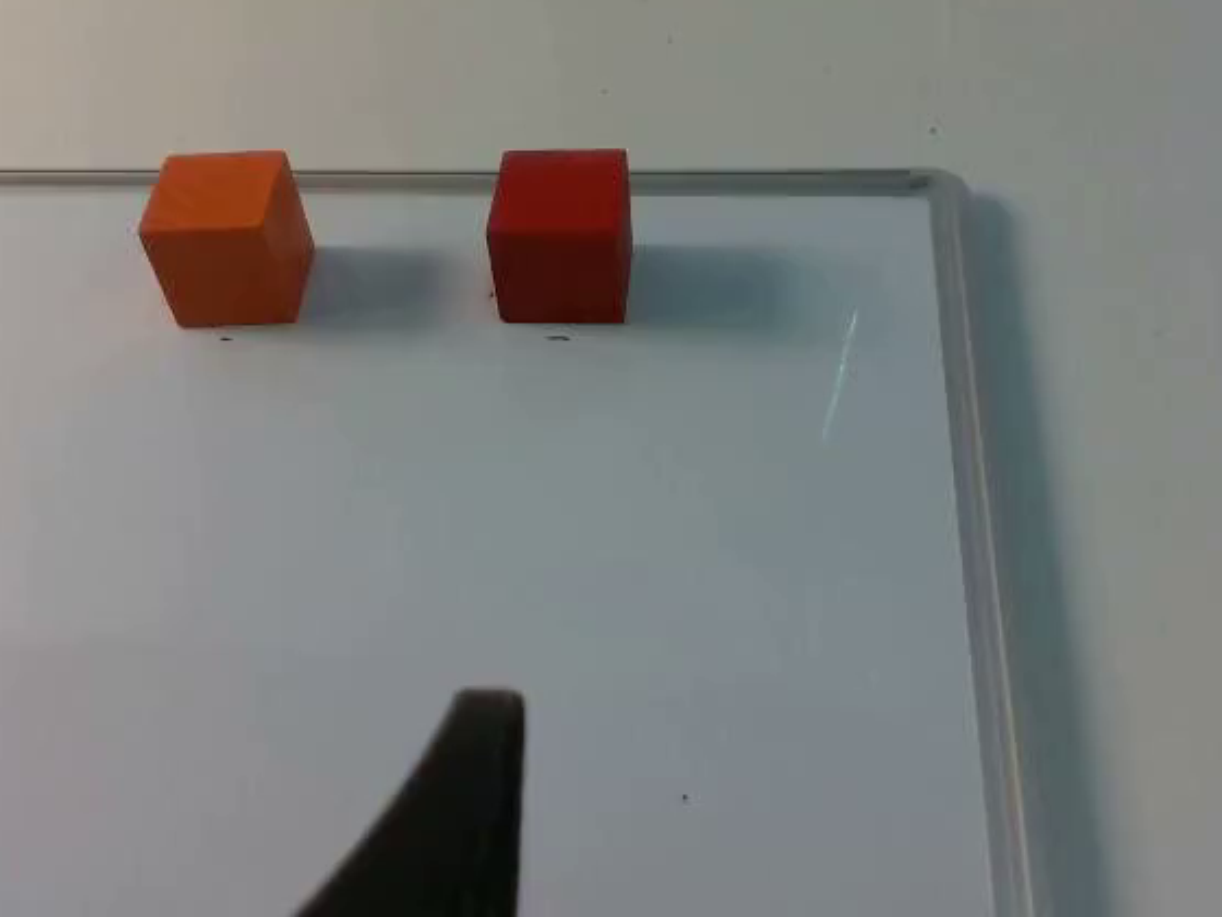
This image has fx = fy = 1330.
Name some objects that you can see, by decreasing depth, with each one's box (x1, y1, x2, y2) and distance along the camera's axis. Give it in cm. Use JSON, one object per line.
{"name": "orange cube", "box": [140, 151, 314, 327], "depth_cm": 50.8}
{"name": "red cube", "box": [487, 151, 633, 323], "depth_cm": 49.1}

